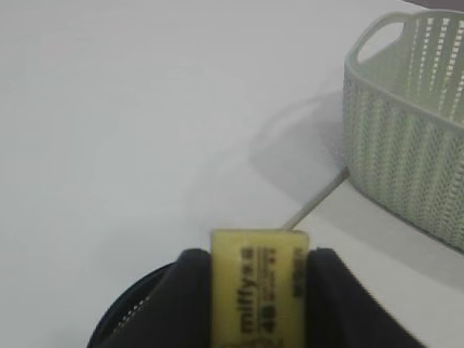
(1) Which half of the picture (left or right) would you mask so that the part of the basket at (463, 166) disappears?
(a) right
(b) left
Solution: a
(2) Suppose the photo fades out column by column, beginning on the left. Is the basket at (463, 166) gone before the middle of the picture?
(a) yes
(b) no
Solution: b
